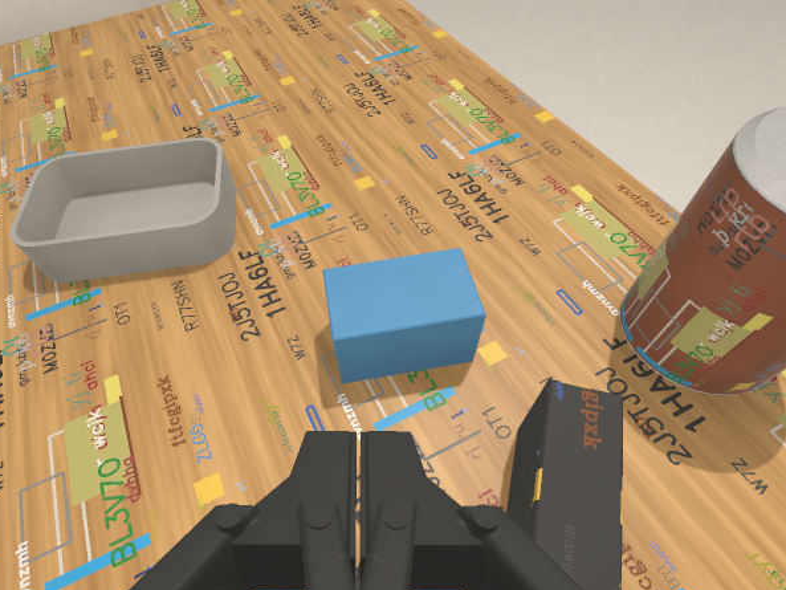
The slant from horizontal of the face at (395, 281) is 0°.
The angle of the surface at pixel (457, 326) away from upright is 1°.
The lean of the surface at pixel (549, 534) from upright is 90°.
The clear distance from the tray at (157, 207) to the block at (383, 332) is 88 millimeters.
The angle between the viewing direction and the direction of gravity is 37°.
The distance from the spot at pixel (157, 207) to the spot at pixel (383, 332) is 207 millimeters.
